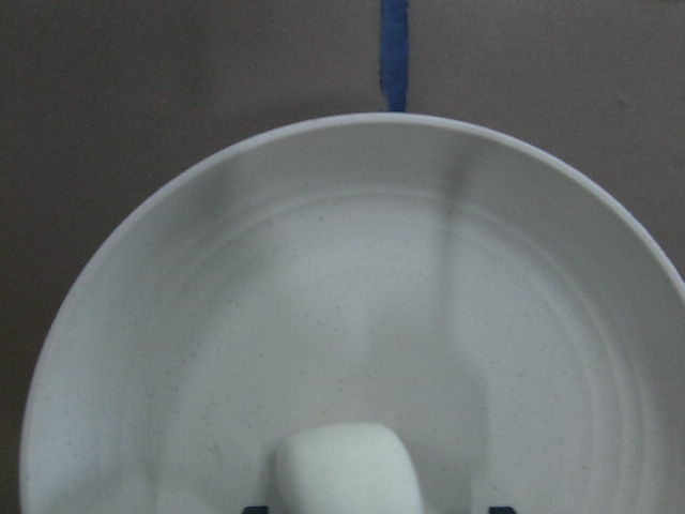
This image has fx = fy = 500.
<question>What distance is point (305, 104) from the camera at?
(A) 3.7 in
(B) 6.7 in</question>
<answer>B</answer>
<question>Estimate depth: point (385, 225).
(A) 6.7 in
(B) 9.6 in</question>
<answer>A</answer>
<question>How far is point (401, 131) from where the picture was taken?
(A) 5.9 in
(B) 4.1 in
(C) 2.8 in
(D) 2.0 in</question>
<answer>A</answer>
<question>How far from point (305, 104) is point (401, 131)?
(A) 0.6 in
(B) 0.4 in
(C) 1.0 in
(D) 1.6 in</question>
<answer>D</answer>
